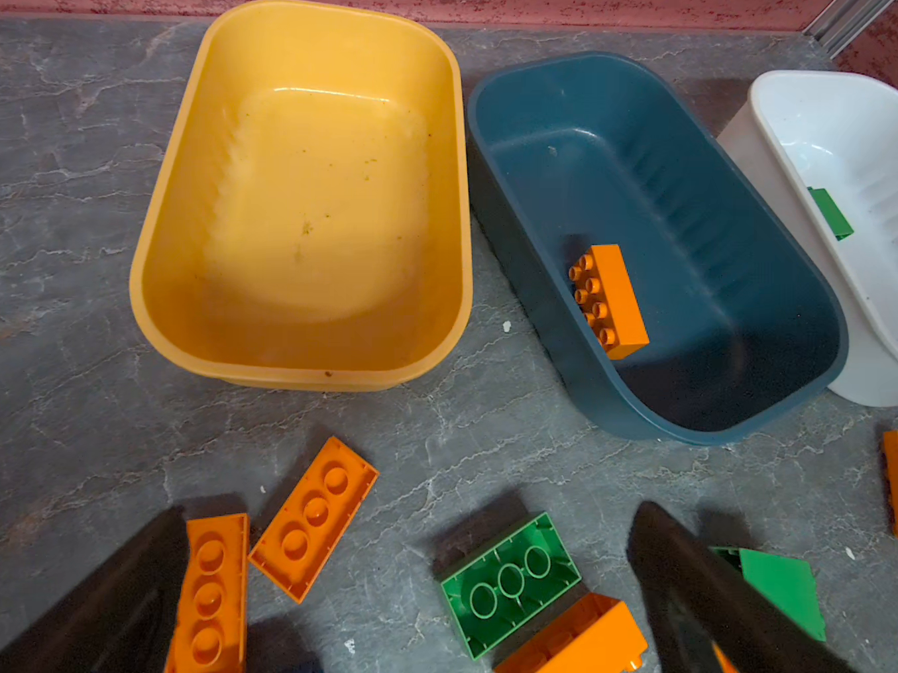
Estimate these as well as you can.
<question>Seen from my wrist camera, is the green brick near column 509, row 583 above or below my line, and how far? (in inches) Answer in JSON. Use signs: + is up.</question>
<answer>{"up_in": -5.3}</answer>
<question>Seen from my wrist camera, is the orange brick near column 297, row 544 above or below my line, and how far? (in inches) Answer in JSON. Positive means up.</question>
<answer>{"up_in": -4.7}</answer>
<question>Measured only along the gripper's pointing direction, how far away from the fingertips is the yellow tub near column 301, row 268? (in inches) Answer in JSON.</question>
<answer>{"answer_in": 7.9}</answer>
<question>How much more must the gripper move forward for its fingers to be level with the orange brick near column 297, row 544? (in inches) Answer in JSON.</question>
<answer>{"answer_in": 3.1}</answer>
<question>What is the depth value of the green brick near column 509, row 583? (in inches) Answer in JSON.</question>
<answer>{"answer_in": 8.6}</answer>
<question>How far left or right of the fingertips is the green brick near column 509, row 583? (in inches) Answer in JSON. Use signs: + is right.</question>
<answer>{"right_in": 2.0}</answer>
